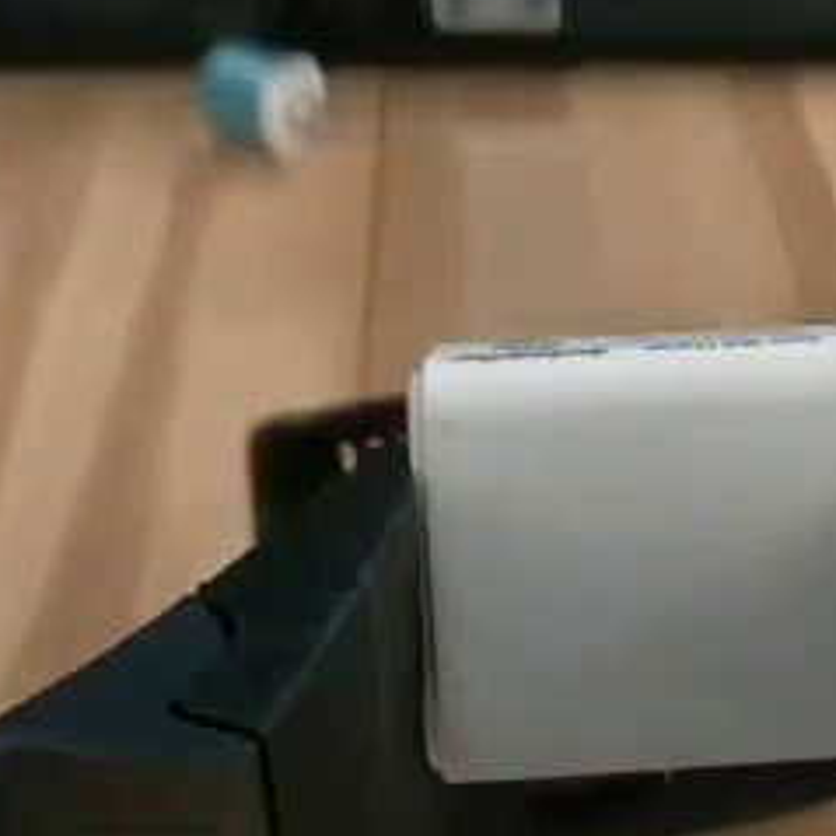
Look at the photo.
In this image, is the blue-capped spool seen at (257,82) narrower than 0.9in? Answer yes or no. no
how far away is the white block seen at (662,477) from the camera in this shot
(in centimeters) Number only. 9.9
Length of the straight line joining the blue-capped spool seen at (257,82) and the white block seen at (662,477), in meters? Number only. 0.338
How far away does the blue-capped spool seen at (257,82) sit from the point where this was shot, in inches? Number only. 15.8
